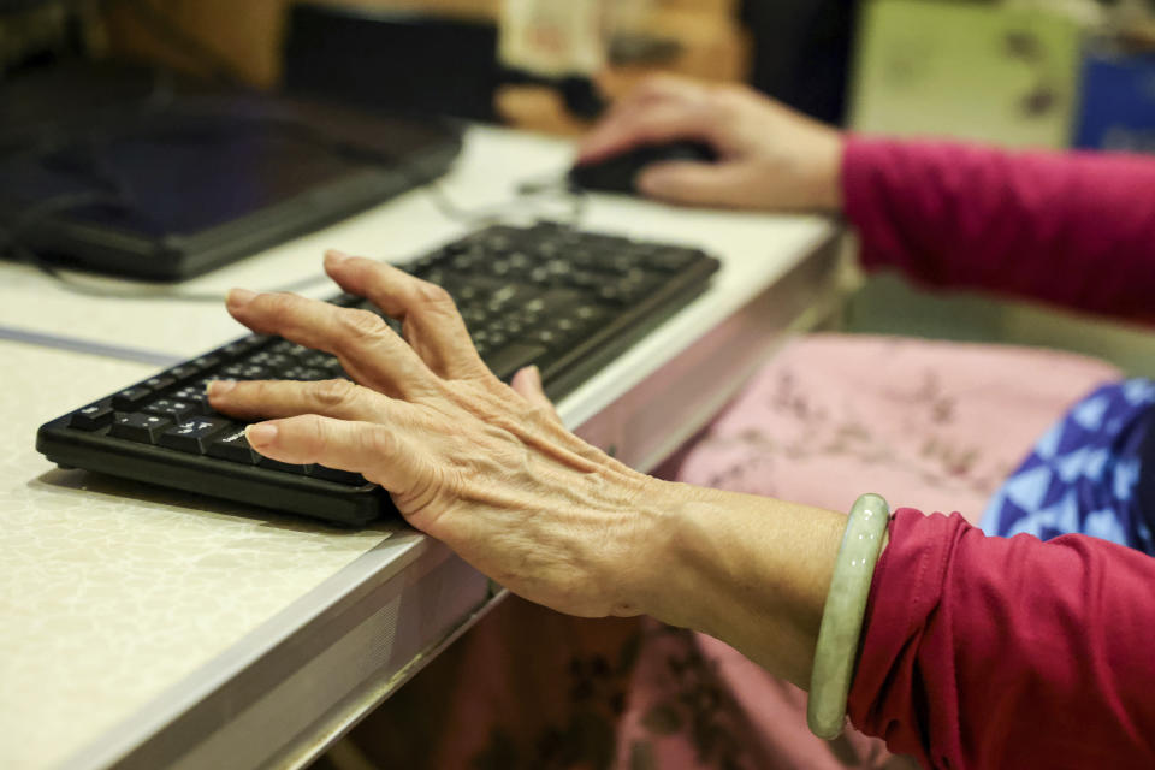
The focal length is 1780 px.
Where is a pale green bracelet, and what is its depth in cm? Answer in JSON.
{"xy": [845, 615], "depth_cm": 60.1}
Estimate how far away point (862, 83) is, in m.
1.237
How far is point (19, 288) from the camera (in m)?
0.802
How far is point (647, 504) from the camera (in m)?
0.641
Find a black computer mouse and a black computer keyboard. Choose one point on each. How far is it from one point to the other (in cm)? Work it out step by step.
Black computer mouse: pixel (634, 164), depth: about 103.0 cm
Black computer keyboard: pixel (503, 320), depth: about 73.9 cm
Offset in the image plane: about 12.0 cm
Depth offset = 103.0 - 73.9 = 29.1 cm
Total distance = sqrt(offset in the image plane^2 + depth offset^2) = sqrt(12.0^2 + 29.1^2) = 31.5 cm
